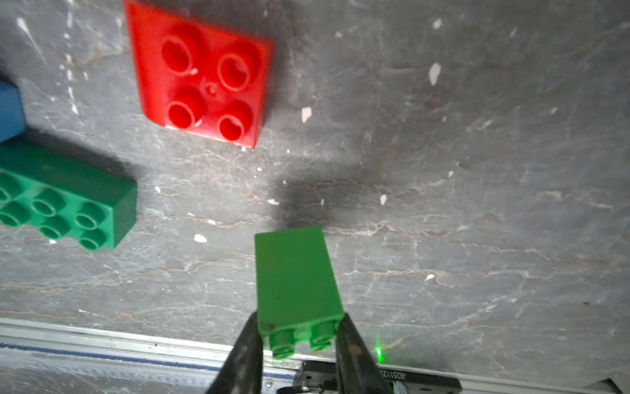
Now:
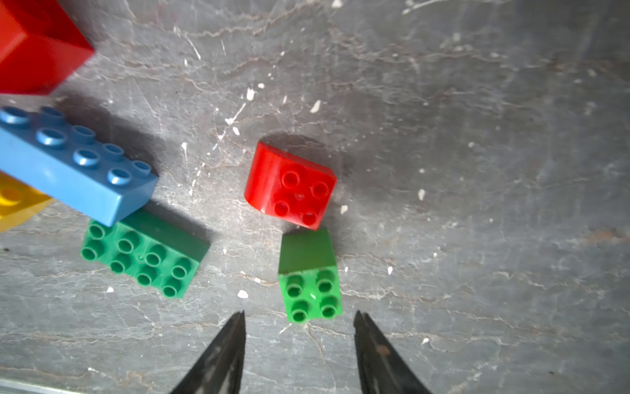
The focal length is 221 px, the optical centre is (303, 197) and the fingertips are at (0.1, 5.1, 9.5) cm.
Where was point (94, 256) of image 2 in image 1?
out of view
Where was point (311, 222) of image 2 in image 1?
[237, 135]
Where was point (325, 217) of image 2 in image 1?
[279, 129]
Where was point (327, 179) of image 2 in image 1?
[242, 49]
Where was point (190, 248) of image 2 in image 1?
[99, 189]
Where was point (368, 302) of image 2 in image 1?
[356, 240]
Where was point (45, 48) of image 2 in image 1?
out of view
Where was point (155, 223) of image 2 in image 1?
[43, 159]
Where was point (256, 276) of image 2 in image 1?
[209, 217]
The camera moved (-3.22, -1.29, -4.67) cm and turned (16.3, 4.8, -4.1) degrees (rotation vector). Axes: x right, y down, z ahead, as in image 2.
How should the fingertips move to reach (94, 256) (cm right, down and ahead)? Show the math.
In image 1: out of view, so can't triangulate
Estimated depth: about 12.8 cm
Right of the camera: about -12.2 cm
Down from the camera: about 3.2 cm
Offset = (right, down, depth) - fingertips = (-12.2, 3.2, 12.8) - (0.1, 5.1, 9.5) = (-12.3, -1.9, 3.3) cm
Between the fingers? no
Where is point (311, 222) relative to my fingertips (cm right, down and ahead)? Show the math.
In image 1: (237, 135)
Lens distortion: small
Corrected for the turn = (237, 135) rotated by (-16.3, -4.8, 4.1) degrees = (222, 194)
Parallax in x = 222 - 311 = -89 px
Pixels from centre = 222 - 303 = -81 px
Depth = (focal length * move right - pixels from centre * move ahead) / parallax = (221 * (-3.22) - (-81) * (-4.67)) / (-89) = (-711.62 - 378.27) / (-89) = -1089.89 / (-89) = 12.2 cm
Right of the camera = (x - centre x) * depth / focal length = (311 - 303) * 12.2 / 221 = 0.4 cm
Down from the camera = (y - centre y) * depth / focal length = (222 - 197) * 12.2 / 221 = 1.4 cm
Offset = (right, down, depth) - fingertips = (0.4, 1.4, 12.2) - (0.1, 5.1, 9.5) = (0.3, -3.7, 2.7) cm
Between the fingers? no
